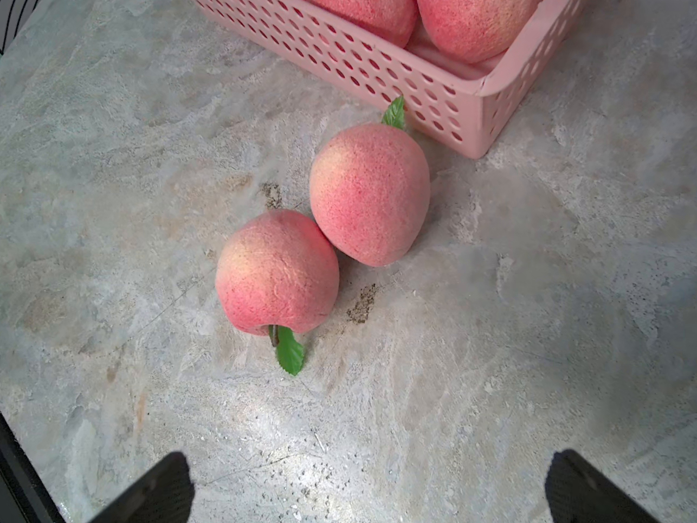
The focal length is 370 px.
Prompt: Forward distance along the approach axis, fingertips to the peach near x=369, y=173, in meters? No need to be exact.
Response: 0.13 meters or so.

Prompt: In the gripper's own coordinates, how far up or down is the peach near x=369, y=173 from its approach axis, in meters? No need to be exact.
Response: Shift 0.04 meters up.

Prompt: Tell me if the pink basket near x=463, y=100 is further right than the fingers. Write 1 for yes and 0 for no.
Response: 1

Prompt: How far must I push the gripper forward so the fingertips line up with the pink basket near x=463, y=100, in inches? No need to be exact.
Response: The pink basket near x=463, y=100 is 6 inches ahead.

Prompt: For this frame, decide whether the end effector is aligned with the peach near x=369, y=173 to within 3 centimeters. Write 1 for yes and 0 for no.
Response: 0

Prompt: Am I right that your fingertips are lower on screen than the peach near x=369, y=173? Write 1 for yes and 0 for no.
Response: 1.

